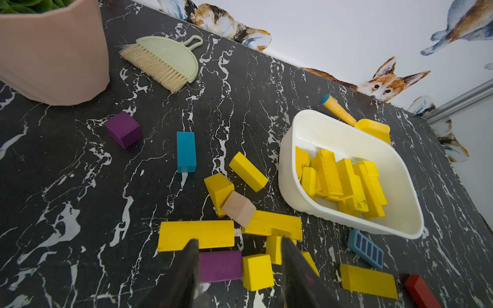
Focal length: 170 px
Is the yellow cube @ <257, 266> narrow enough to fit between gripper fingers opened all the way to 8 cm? Yes
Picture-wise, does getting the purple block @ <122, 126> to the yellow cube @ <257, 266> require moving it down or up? down
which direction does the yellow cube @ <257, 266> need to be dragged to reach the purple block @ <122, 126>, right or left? left
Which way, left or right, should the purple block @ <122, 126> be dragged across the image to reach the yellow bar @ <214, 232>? right
